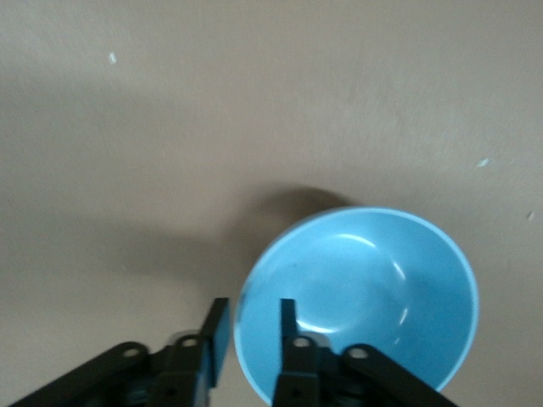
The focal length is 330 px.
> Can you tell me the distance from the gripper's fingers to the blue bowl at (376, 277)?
Estimated at 8.8 centimeters.
